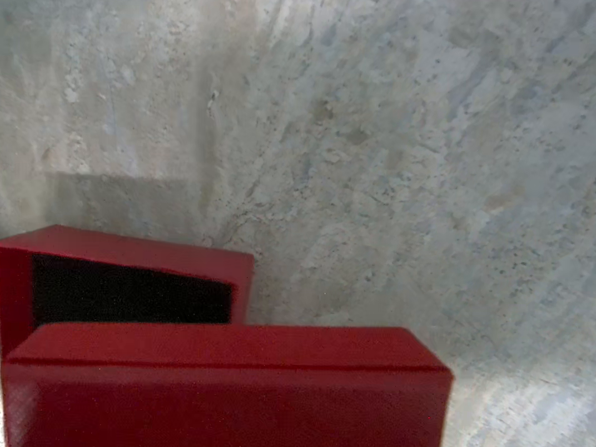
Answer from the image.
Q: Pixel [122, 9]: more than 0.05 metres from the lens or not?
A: Yep
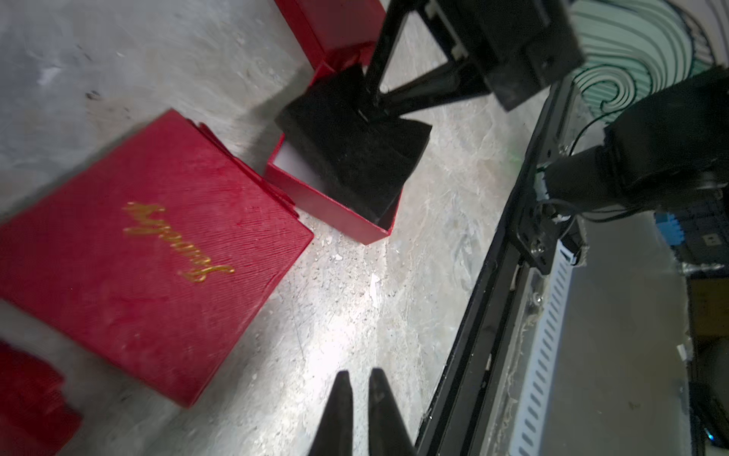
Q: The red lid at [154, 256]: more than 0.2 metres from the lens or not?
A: Nope
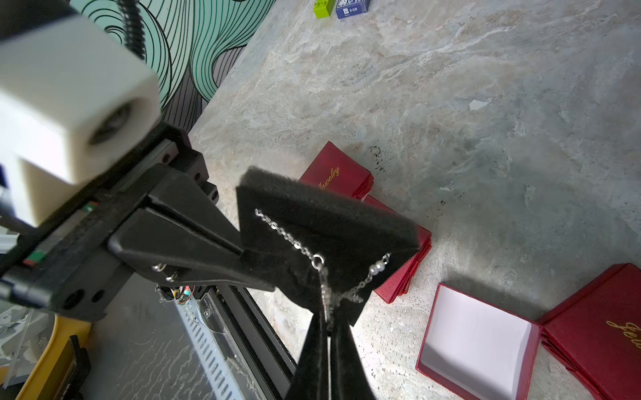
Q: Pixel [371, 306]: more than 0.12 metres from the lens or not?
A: Yep
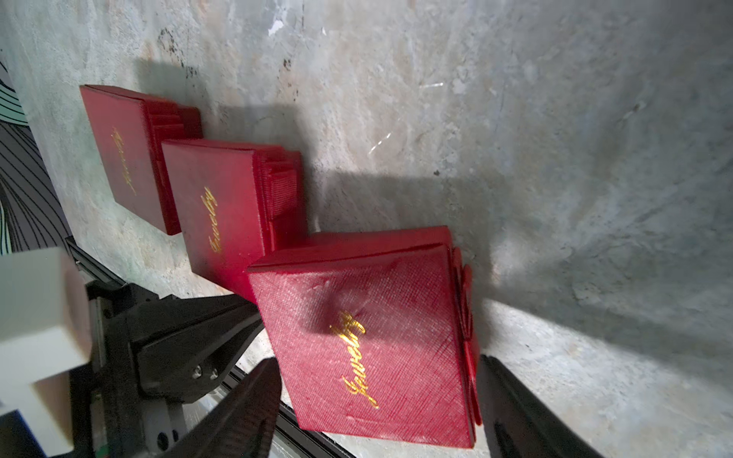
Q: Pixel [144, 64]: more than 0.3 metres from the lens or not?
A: Nope
